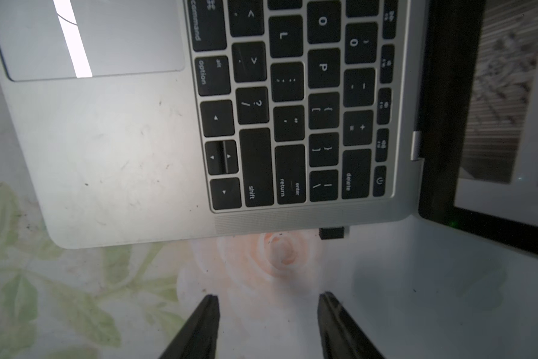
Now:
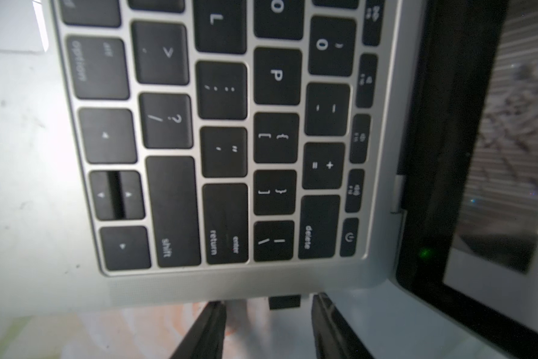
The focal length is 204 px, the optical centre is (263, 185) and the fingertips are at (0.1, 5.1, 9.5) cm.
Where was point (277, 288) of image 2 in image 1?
[326, 221]
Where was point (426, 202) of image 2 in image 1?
[437, 147]
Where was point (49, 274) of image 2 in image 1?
[179, 212]
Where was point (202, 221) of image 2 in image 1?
[274, 173]
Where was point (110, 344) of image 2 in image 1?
[209, 269]
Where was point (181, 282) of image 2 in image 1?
[261, 217]
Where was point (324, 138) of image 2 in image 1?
[357, 108]
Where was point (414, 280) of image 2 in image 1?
[432, 207]
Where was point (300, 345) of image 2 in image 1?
[344, 269]
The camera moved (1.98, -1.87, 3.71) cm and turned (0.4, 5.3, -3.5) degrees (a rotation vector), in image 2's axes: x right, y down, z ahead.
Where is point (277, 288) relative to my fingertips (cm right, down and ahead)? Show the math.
Same point in image 1: (326, 221)
Lens distortion: small
With the camera's turn undone = (326, 221) rotated by (-0.4, -5.3, 3.5) degrees = (304, 225)
Disparity in y = 225 - 288 = -63 px
Pixels from centre = 225 - 185 = 40 px
Depth = (focal length * move down - pixels from centre * move ahead) / disparity = (204 * (-1.87) - 40 * 3.71) / (-63) = (-381.48 - 148.4) / (-63) = -529.88 / (-63) = 8.4 cm
Right of the camera: about 0.6 cm
Down from the camera: about 4.0 cm
From the fingertips = (right, down, depth) - fingertips = (0.6, 4.0, 8.4) - (0.1, 5.1, 9.5) = (0.5, -1.1, -1.1) cm
Between the fingers? maybe
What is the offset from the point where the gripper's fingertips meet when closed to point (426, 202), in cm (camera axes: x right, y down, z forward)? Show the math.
Same point in image 1: (437, 147)
Lens distortion: small, but non-square pixels can throw off triangulation
Depth: about 7.9 cm
Right of the camera = (x - centre x) * depth / focal length = (426 - 263) * 7.9 / 204 = 6.3 cm
Down from the camera = (y - centre y) * depth / focal length = (202 - 185) * 7.9 / 204 = 0.7 cm
From the fingertips = (right, down, depth) - fingertips = (6.3, 0.7, 7.9) - (0.1, 5.1, 9.5) = (6.2, -4.4, -1.6) cm
Between the fingers? no
